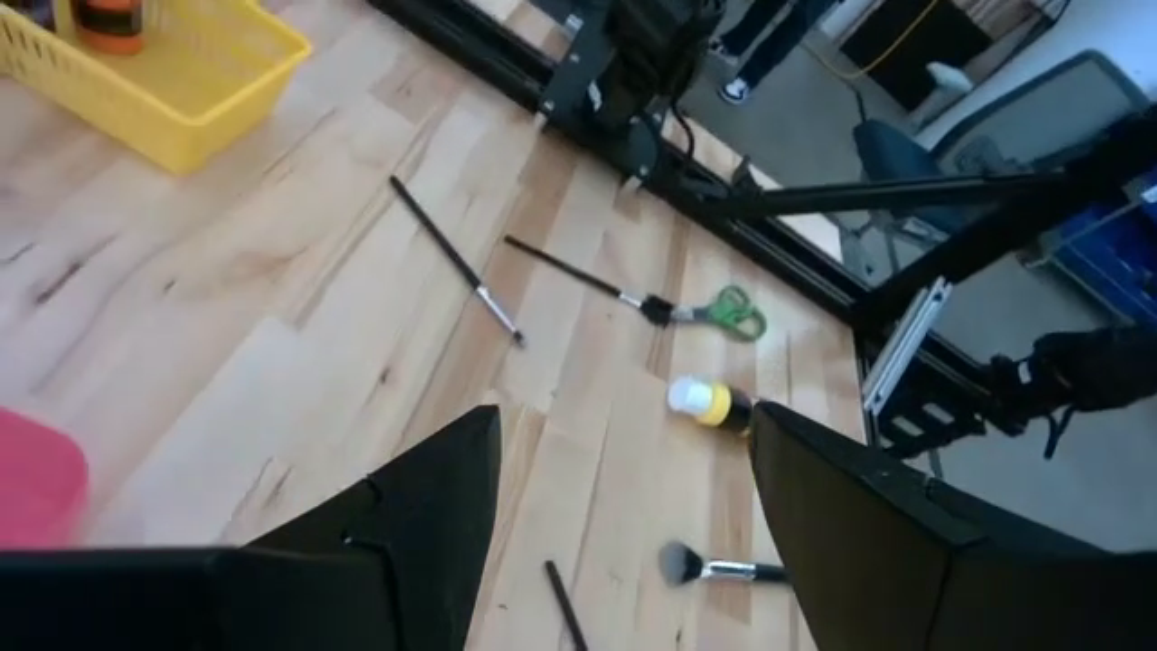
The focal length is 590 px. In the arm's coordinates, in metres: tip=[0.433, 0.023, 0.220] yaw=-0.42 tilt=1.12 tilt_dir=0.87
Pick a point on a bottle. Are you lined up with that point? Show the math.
Bottle: pixel (709, 400)
Going straight down, the gripper lands: below the image
Offset right in the image ~ 0.204 m
Offset up in the image ~ 0.183 m
Image right, in the arm's axes = (cos(yaw), sin(yaw)) = (cos(-0.42), sin(-0.42)) = (0.913, -0.408)
Image up, in the arm's axes = (-sin(yaw), cos(yaw)) = (0.408, 0.913)
Move = offset right * image right + offset up * image up = 0.204 * (0.913, -0.408) + 0.183 * (0.408, 0.913) = (0.261, 0.084) m
Goal = tip + move = (0.433, 0.023) + (0.261, 0.084) = (0.694, 0.107) m
Distance to move = sqrt(0.261**2 + 0.084**2) = 0.274 m
Lined up (within 0.02 m)? 0.274 >= 0.02, so no
